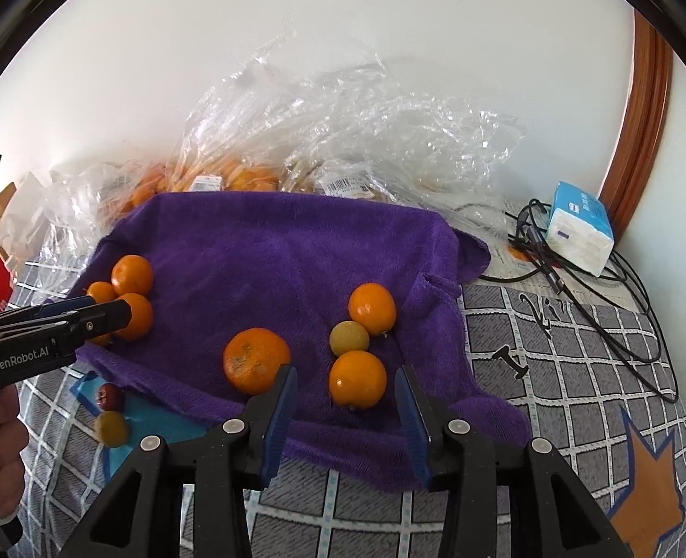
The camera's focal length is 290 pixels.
The camera depth at the spot at (404, 189) is 0.28 m.
The estimated depth of the spot at (425, 157) from the camera is 0.31 m.
The spot at (219, 261) is at a depth of 0.25 m.
The distance from the spot at (265, 92) to the spot at (439, 199) is 0.25 m.
The spot at (432, 305) appears at a camera distance of 0.18 m.
The spot at (425, 157) and the spot at (219, 261) are 0.25 m apart.
Comparing the spot at (516, 384) with the spot at (265, 92), the nearer to the camera is the spot at (516, 384).
From where the picture was taken, the spot at (439, 199) is about 0.31 m away.
